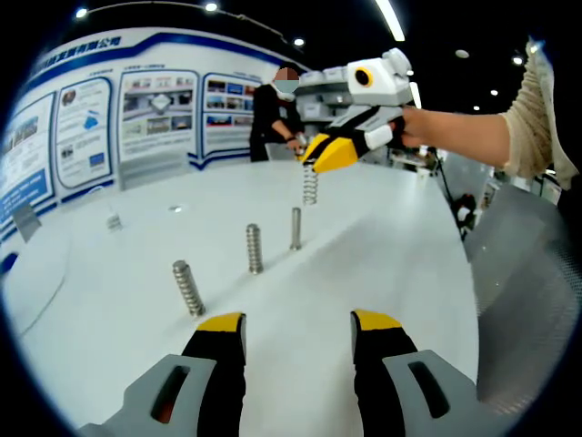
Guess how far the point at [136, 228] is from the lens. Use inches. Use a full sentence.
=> The point at [136, 228] appears at a camera distance of 12.2 inches.
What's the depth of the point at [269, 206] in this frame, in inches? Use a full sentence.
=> Measured from the camera, the point at [269, 206] is 17.2 inches away.
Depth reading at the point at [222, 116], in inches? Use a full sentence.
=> Judging by eye, the point at [222, 116] is 80.2 inches from the camera.
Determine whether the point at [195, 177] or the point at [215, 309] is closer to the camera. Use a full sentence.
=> Looking at the point at [195, 177] and the point at [215, 309], the camera sits closer to the point at [215, 309].
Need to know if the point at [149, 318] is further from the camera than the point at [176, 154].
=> nope
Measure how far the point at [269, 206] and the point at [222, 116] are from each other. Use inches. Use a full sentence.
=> The segment joining the point at [269, 206] and the point at [222, 116] has a length of 87.4 inches.
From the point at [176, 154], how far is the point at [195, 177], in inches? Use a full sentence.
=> The direct distance between the point at [176, 154] and the point at [195, 177] works out to 10.7 inches.
